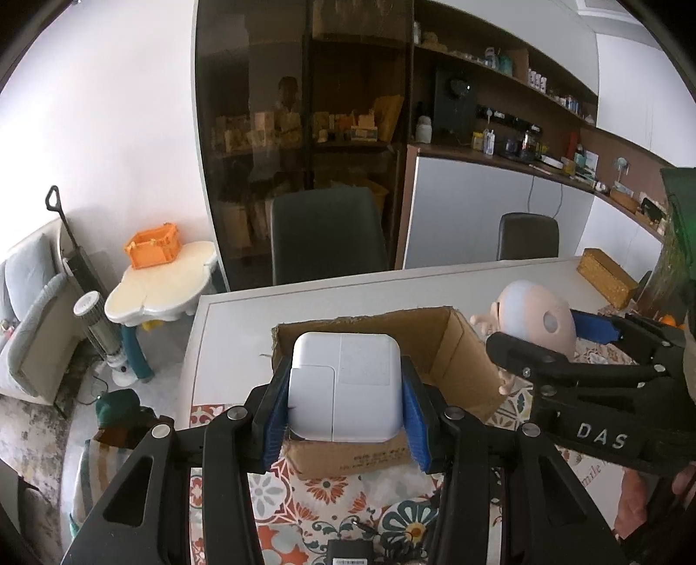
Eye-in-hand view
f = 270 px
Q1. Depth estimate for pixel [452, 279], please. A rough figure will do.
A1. 0.65 m

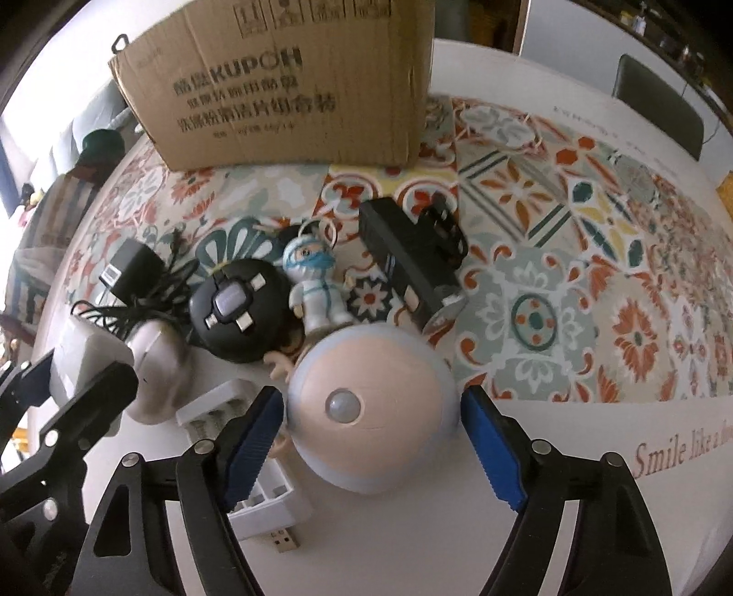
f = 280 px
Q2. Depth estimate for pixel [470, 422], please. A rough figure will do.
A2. 0.10 m

